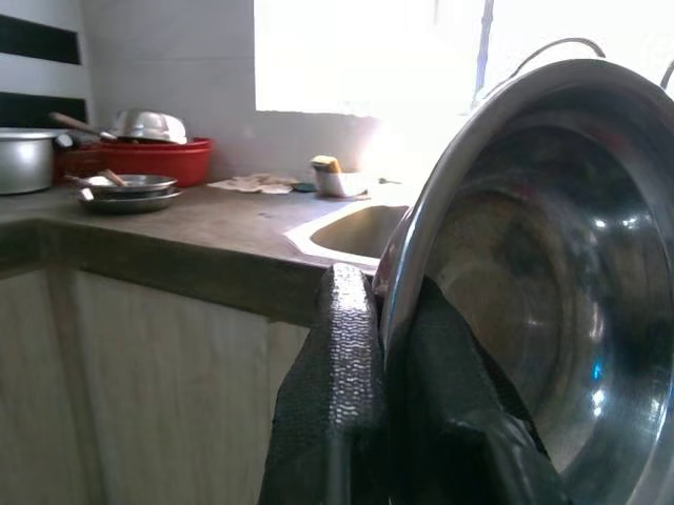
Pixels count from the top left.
Q1. Estimate the true distance between the steel bowl seen at <537, 305> and the surface at <569, 410>. Report lengths in centimeters. No need to be exact. Write numbers in words.
A1. Four centimetres.

Q2. How much larger is the depth of the surface at <375, 42> than that of the surface at <136, 307>, in centimeters? No need to be exact. Write numbers in words.
A2. Thirty-two centimetres.

Q3. I want to know how far the surface at <110, 133> is from the camera. Report lengths in centimeters. No need to be exact. Write numbers in words.
A3. Ninety-five centimetres.

Q4. Which has the lower depth value, the surface at <539, 72> or the surface at <569, 410>?
A4. The surface at <539, 72>.

Q5. What's the camera depth reading for the steel bowl seen at <537, 305>, in centimeters? No need to be exact. Write numbers in words.
A5. Sixteen centimetres.

Q6. Depth estimate for the surface at <340, 83>, please. Report lengths in centimeters. No need to be exact. Write numbers in words.
A6. One hundred six centimetres.

